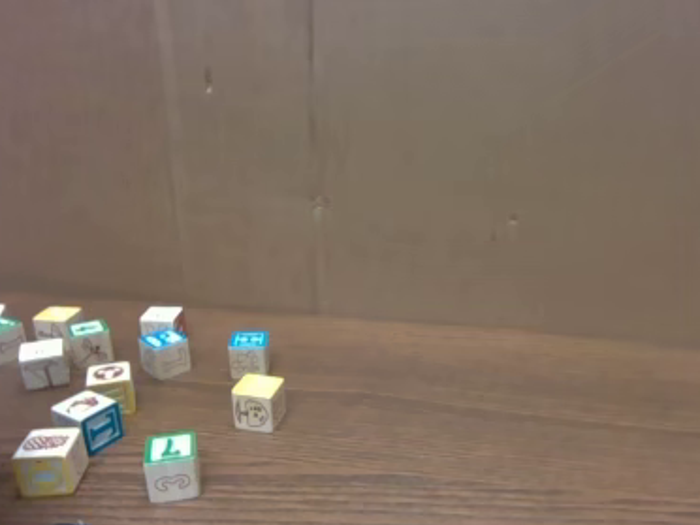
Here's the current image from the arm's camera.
Operator: For a grab at the centre of this view, which way should the robot correct to get the white block at x=170, y=454, right or left?
[a] right
[b] left
Robot: b
Operator: Which vertical rule-of-thirds line is the white block at x=170, y=454 farther from: right or left?
[a] right
[b] left
Robot: a
